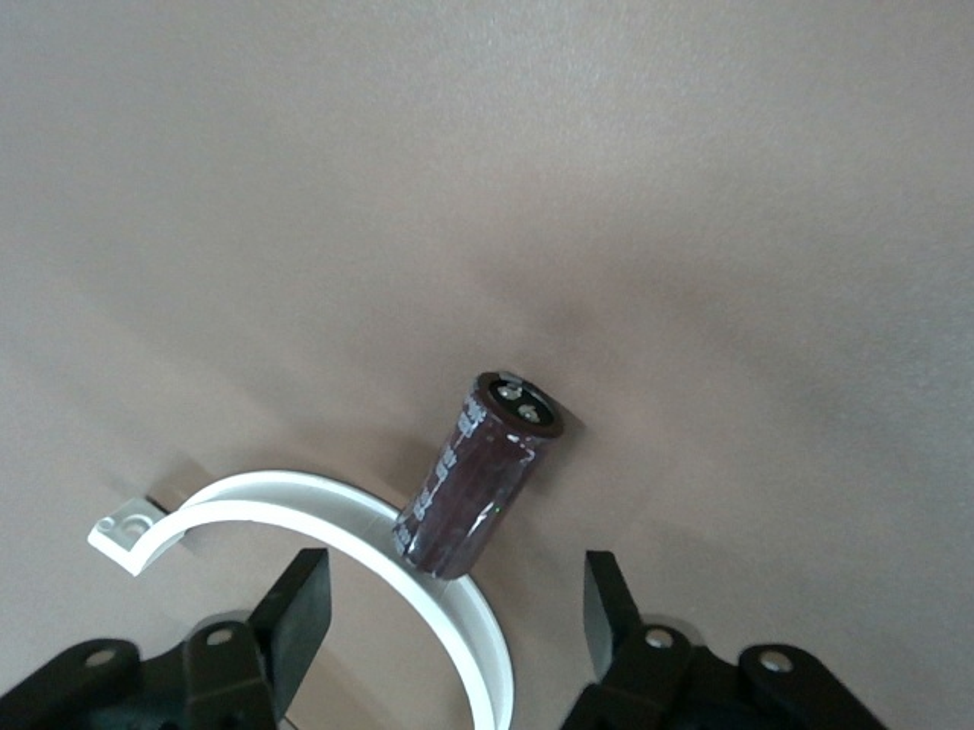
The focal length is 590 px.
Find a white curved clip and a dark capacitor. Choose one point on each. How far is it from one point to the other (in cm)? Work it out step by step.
White curved clip: at (359, 525), depth ≈ 19.8 cm
Dark capacitor: at (478, 475), depth ≈ 16.6 cm
Difference in the image plane ≈ 4.6 cm
Depth difference = 19.8 - 16.6 = 3.2 cm
Distance = sqrt(difference in the image plane^2 + depth difference^2) = sqrt(4.6^2 + 3.2^2) = 5.6 cm
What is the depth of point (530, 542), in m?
0.20
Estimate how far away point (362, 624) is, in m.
0.23
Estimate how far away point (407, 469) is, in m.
0.21
